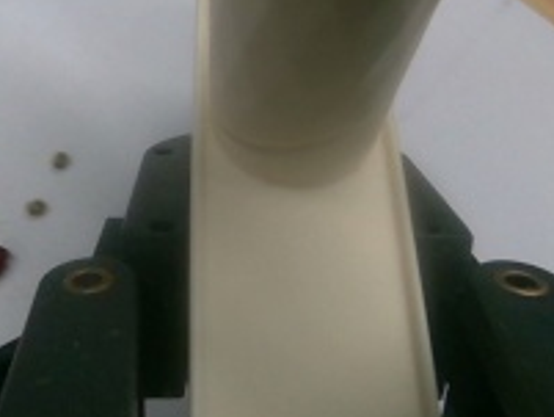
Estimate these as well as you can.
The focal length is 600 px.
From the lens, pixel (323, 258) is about 0.080 m away.
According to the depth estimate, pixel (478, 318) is 0.071 m from the camera.
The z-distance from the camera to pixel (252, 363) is 0.072 m.
